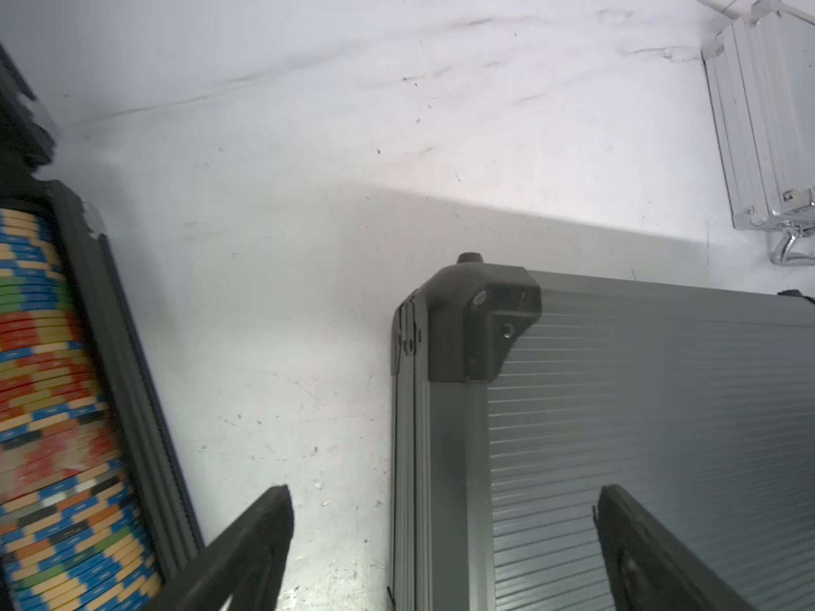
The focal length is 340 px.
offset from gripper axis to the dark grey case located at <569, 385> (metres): right: 0.070, down: 0.021
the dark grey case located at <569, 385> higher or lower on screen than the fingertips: higher
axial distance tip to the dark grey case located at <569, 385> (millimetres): 70
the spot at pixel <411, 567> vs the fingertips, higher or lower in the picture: lower
